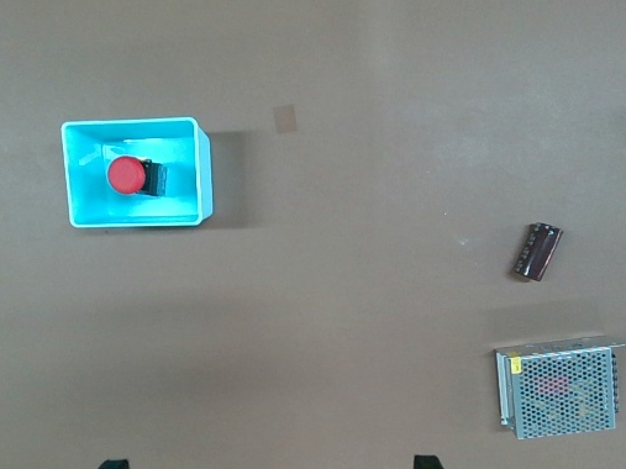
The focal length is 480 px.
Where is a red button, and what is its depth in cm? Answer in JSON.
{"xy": [126, 172], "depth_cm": 48.1}
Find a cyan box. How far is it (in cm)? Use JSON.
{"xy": [175, 143], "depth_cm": 55.1}
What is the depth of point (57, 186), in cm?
57.0
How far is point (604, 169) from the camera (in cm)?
52.2
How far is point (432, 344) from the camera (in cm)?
56.8
